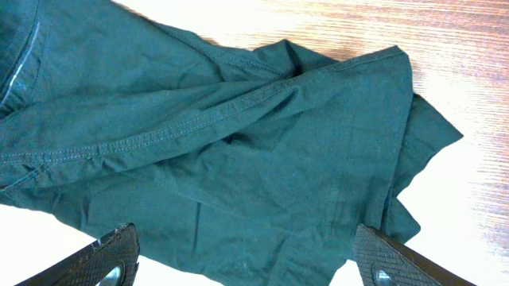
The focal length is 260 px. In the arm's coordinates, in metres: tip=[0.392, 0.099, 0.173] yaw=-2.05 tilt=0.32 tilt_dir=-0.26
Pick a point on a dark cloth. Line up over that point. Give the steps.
Dark cloth: pixel (246, 150)
Spot straight below the gripper: (264, 160)
Offset right in the picture ≈ -0.016 m
Offset up in the picture ≈ 0.009 m
Picture right, in the arm's axes = (cos(yaw), sin(yaw)) = (cos(-2.05), sin(-2.05)) = (-0.461, -0.887)
Picture up, in the arm's axes = (-sin(yaw), cos(yaw)) = (0.887, -0.461)
Move = offset right × picture right + offset up × picture up = -0.016 × (-0.461, -0.887) + 0.009 × (0.887, -0.461) = (0.015, 0.010) m
Goal = tip + move = (0.392, 0.099) + (0.015, 0.010) = (0.407, 0.109) m
Distance to move = √(0.015² + 0.010²) = 0.018 m
Lined up before the move (within 0.02 m)? 0.018 < 0.02, so yes
